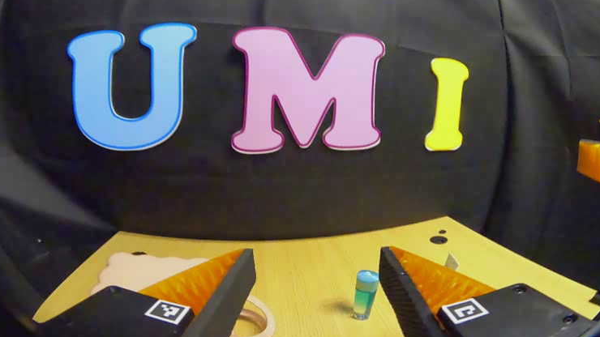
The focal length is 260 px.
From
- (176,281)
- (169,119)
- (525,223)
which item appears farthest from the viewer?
(525,223)

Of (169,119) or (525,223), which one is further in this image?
(525,223)

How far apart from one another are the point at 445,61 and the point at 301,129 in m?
0.470

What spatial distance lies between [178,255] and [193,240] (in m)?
0.087

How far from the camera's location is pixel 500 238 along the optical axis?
77.9cm

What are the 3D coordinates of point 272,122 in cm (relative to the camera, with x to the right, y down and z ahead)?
(-6.2, -11.6, 58.3)

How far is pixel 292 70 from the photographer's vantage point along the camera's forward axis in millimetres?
546

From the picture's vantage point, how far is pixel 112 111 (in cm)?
48.6

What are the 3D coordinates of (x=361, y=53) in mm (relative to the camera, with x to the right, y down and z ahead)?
(143, -306, 555)

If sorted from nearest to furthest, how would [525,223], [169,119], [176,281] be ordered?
[176,281], [169,119], [525,223]

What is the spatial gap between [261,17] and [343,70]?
240 mm

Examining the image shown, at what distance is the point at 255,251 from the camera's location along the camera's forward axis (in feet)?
2.273

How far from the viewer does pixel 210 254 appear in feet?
2.150

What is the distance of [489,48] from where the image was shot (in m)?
0.636

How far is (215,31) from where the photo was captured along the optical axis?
0.490 meters

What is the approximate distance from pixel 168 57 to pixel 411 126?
2.085ft

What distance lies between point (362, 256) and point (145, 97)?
701 millimetres

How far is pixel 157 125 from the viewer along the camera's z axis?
0.521 m

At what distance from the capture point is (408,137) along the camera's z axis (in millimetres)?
656

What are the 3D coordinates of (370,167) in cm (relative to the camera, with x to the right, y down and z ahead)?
(18.2, -0.1, 67.2)

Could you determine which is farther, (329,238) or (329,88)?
(329,238)

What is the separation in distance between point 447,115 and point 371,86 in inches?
10.45
